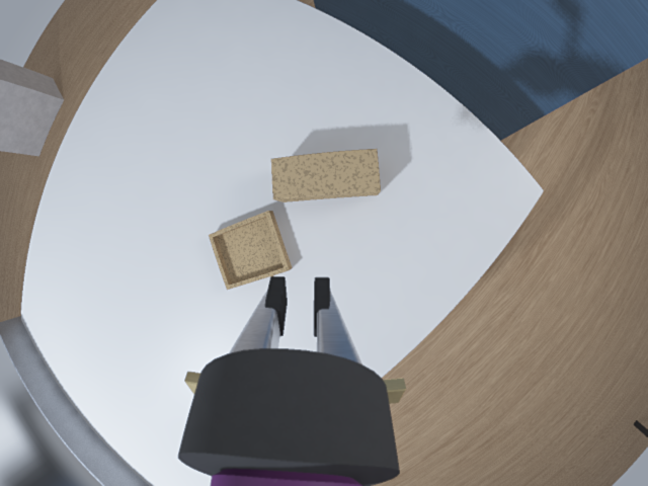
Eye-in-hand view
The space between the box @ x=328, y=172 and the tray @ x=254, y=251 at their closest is 1.8 centimeters.
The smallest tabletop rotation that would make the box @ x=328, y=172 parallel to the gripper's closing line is 4 degrees.
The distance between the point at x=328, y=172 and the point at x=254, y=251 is 14.1 centimeters.
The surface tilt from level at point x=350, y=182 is 0 degrees.
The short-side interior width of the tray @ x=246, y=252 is 6.6 centimeters.
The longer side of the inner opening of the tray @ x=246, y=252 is 8.1 centimeters.
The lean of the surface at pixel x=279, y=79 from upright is 90 degrees.
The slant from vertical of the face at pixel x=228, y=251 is 89 degrees.
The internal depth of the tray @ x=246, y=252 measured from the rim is 1.1 centimeters.
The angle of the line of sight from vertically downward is 9 degrees.
